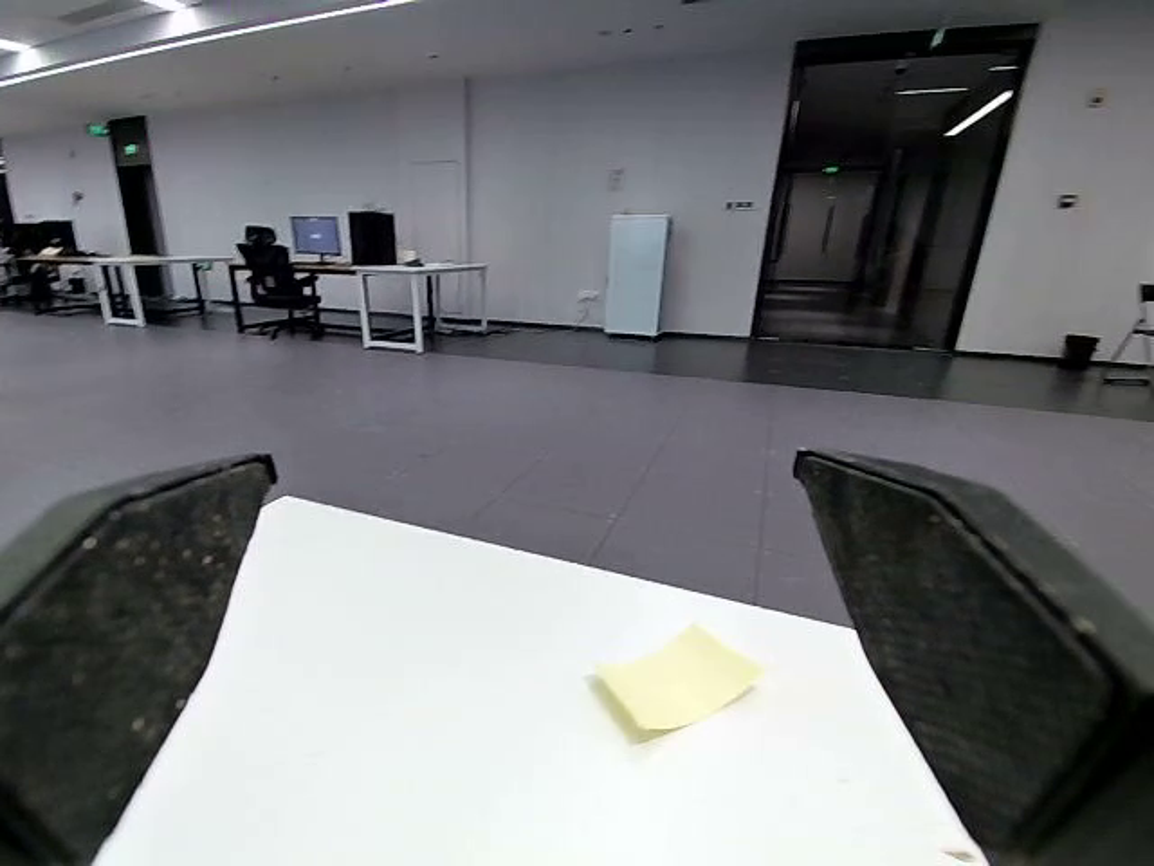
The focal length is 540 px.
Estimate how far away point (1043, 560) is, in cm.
5.5
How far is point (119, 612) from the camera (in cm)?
6.2
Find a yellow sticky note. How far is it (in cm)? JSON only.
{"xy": [677, 679], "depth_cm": 30.4}
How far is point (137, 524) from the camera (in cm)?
6.5
